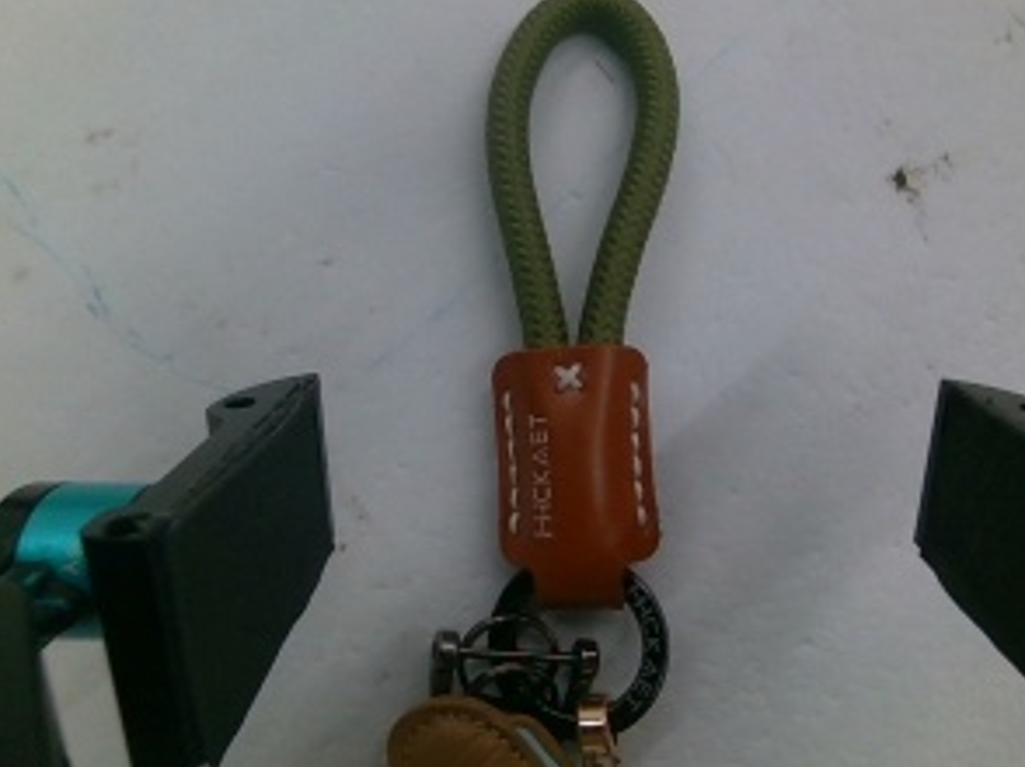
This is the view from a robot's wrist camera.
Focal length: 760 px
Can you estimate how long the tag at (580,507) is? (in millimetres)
38 mm

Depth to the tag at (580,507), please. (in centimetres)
11.1 cm

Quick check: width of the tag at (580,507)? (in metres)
0.023 m

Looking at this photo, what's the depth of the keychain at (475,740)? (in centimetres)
10.9 cm

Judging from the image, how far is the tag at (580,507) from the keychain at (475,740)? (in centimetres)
3.7 cm

